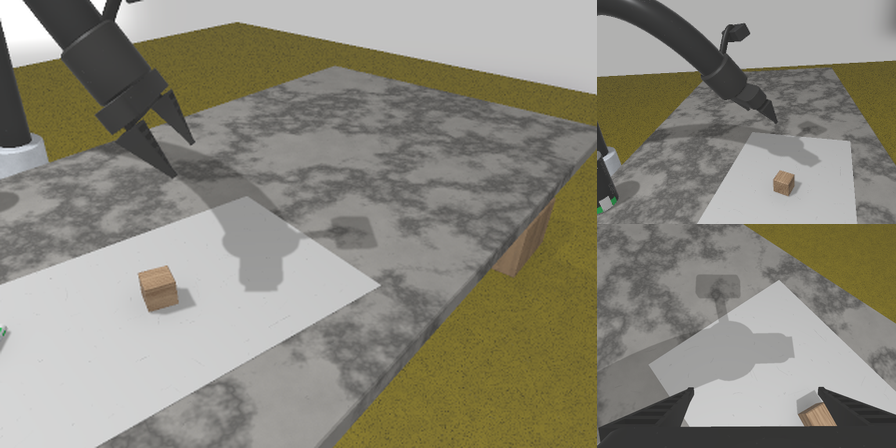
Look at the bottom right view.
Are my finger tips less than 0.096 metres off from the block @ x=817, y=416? no
